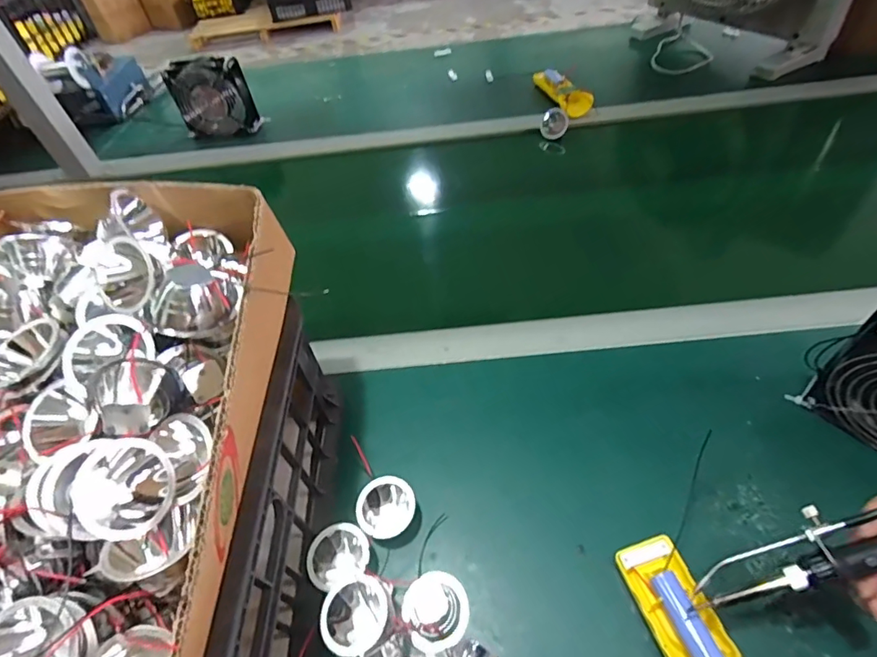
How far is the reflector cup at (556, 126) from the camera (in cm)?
76.1
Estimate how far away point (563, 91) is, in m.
0.822
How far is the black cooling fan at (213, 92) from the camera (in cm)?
82.7
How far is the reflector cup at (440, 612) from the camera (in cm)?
34.1
